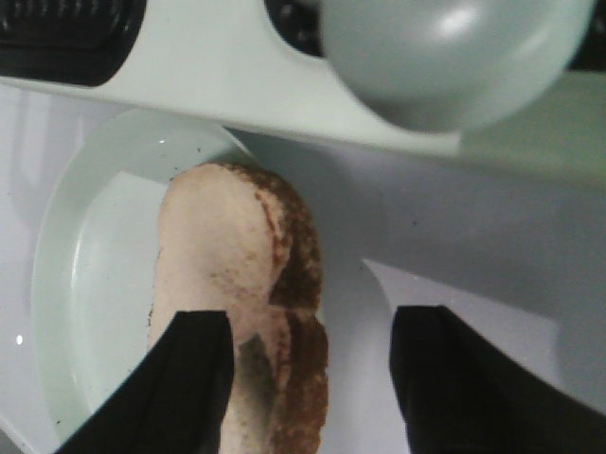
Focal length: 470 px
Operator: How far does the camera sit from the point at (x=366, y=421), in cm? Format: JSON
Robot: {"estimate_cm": 16.3}
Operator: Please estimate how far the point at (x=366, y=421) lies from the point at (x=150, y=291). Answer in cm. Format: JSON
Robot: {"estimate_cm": 12.0}
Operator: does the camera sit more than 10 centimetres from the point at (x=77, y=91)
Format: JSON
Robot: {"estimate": true}
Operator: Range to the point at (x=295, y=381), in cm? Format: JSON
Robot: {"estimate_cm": 12.3}
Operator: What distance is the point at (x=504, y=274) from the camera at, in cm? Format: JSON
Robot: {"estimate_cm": 13.9}
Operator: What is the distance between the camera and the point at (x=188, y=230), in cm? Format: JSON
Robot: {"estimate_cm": 16.4}
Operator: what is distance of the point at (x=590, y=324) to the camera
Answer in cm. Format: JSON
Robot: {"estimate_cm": 12.6}
